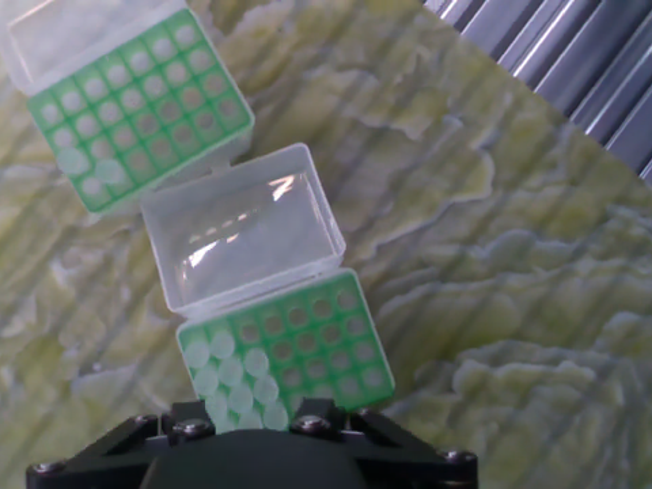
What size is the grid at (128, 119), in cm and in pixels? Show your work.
True size ≈ 12.0 cm
Edge pixels: (57, 161), (222, 66)
Size in pixels = √((222 - 57)² + (161 - 66)²) = 190 px
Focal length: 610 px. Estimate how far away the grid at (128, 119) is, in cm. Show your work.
Distance from the camera = focal length · true size / size in pixels = 610 · 12.0 / 190 = 38.5 cm
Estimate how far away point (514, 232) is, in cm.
52.9
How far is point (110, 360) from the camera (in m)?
0.530
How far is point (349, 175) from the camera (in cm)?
52.7
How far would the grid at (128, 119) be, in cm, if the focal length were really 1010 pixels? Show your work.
Distance from the camera = focal length · true size / size in pixels = 1010 · 12.0 / 190 = 63.8 cm
